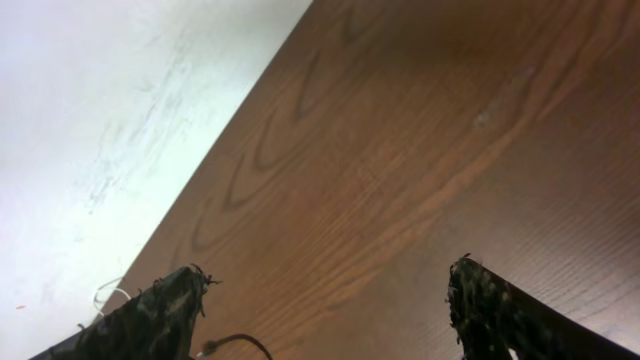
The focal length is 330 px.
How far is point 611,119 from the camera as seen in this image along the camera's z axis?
0.32m

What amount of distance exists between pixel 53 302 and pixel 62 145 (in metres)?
0.40

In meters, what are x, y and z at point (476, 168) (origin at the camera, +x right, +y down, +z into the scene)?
(0.183, -0.011, 0.372)

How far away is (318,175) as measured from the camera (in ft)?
1.55

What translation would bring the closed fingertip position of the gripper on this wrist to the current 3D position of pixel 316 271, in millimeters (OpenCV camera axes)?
(-1, 99, 372)

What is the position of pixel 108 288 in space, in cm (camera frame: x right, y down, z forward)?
(-45.3, 23.9, 69.8)

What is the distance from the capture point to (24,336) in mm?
639

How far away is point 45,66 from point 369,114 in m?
0.37

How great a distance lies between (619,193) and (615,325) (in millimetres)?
125

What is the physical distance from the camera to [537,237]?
1.114 feet

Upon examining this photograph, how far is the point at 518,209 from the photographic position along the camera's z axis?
35.0 centimetres

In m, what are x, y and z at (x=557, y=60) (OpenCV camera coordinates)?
(0.254, -0.124, 0.339)

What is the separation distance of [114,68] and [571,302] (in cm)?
56.3

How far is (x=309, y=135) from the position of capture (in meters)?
0.48

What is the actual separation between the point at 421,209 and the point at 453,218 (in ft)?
0.12

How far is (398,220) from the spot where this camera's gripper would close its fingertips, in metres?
0.34

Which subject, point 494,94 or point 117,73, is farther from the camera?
point 117,73

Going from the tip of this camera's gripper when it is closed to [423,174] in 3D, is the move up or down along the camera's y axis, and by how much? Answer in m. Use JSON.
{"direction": "up", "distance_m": 0.039}

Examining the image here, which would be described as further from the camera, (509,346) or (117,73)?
(117,73)

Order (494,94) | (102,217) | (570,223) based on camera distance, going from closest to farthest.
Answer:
(570,223)
(494,94)
(102,217)

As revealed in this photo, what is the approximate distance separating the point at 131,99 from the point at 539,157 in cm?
49.6

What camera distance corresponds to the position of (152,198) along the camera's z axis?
0.58 m

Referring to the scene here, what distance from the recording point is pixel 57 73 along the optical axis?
0.35 m

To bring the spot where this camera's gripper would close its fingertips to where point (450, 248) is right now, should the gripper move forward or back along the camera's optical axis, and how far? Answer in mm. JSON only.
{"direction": "forward", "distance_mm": 286}

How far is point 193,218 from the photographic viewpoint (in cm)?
59.9

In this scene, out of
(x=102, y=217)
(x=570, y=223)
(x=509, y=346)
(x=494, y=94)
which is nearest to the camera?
(x=509, y=346)

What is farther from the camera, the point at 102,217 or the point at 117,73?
the point at 102,217
